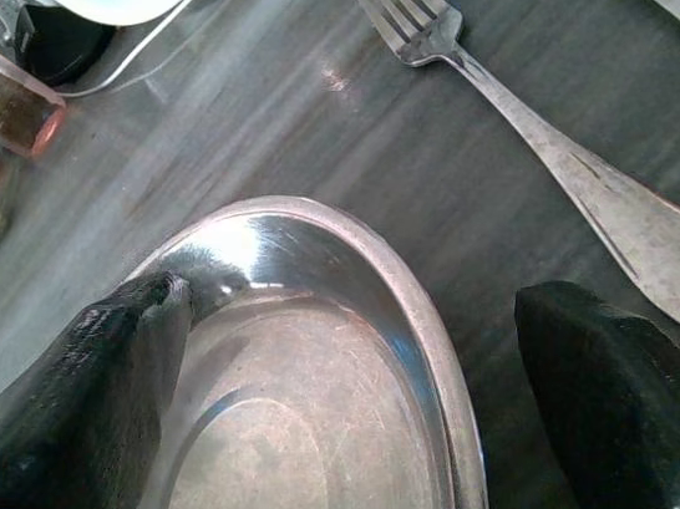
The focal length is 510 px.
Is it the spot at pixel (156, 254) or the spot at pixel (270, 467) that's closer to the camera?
the spot at pixel (270, 467)
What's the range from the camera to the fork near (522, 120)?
118 mm
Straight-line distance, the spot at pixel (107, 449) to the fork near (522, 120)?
107 mm
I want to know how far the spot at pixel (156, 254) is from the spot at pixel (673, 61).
145 mm
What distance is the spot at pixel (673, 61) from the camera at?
104 mm
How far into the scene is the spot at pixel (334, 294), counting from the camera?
137 mm
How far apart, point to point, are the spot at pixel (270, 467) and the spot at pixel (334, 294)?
47 mm
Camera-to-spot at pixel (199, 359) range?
164 mm
